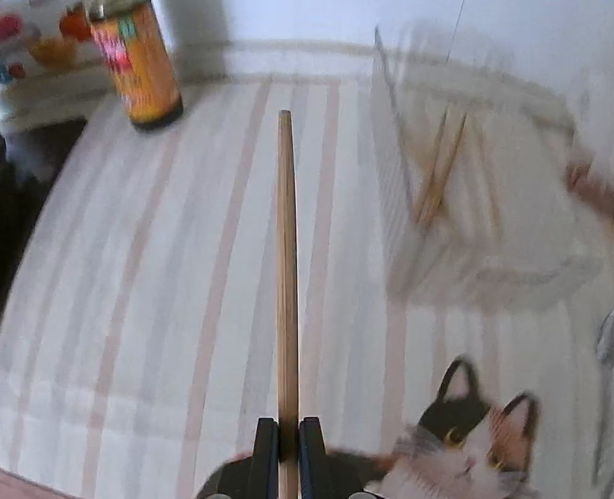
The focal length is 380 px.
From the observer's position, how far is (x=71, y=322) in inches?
11.08

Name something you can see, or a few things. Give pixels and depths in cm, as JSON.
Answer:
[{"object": "rack", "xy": [444, 206], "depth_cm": 34.2}, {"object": "tabletop", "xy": [169, 292], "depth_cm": 29.6}]

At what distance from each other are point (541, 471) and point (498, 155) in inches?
12.64

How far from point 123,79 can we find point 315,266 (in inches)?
10.44

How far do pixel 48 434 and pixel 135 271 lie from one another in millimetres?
160

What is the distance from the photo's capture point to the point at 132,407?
24.8cm

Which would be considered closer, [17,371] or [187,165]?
[17,371]

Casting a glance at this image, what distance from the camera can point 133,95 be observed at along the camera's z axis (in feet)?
1.129

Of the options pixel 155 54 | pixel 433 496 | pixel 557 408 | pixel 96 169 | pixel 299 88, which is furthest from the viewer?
pixel 299 88

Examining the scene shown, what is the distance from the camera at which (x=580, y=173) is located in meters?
0.359

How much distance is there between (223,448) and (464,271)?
0.214 m

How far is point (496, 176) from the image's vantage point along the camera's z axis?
1.201 ft

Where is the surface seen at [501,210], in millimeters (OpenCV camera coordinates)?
(192, -47, 344)

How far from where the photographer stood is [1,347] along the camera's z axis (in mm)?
268

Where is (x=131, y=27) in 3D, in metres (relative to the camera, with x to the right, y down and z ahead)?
(-0.150, -0.211, 0.278)

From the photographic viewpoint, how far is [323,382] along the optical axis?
0.860 ft

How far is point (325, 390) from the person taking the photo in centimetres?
25.9

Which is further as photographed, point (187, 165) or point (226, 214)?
point (187, 165)
